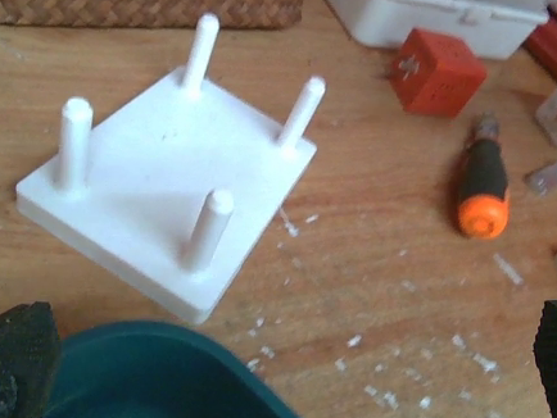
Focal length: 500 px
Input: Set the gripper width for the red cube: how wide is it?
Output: 8.0 cm
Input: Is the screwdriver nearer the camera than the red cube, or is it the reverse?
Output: the screwdriver
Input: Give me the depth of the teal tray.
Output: 20.2 cm
